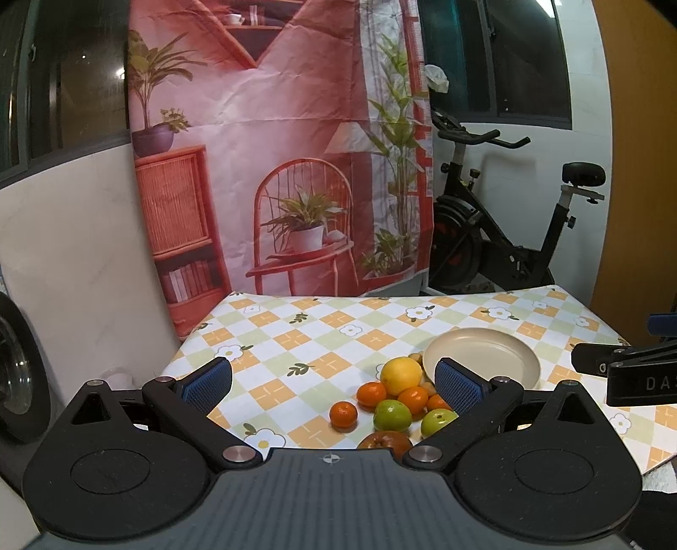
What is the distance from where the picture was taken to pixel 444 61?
5.212ft

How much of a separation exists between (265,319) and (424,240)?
1.060 metres

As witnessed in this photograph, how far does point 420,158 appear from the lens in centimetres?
132.7

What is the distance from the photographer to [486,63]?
1.331 metres

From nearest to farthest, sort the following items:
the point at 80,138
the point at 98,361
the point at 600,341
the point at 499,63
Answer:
the point at 600,341
the point at 80,138
the point at 98,361
the point at 499,63

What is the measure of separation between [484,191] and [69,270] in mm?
2001

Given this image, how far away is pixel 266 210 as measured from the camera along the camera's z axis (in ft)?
3.235

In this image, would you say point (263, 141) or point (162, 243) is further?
point (263, 141)

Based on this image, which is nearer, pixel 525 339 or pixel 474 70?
pixel 525 339

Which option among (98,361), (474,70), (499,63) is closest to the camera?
(98,361)

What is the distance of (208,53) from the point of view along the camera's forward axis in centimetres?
69.5

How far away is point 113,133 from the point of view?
2.840 ft

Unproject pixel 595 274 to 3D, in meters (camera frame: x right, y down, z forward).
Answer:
(1.289, -0.057, 1.145)

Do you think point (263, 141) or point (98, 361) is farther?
point (98, 361)

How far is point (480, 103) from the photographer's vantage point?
1.501 metres

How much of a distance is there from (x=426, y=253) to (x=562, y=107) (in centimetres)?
109.3

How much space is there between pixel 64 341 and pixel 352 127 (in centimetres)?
140.0

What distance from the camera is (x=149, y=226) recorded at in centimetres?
77.8

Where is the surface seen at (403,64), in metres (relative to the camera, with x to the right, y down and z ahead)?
(0.311, -0.964, 1.109)

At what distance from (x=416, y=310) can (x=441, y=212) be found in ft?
3.344

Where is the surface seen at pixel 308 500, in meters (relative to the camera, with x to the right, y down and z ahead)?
(-0.004, 0.039, 0.048)

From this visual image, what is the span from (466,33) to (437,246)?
4.643 feet

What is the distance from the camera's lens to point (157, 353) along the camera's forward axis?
116.0 centimetres
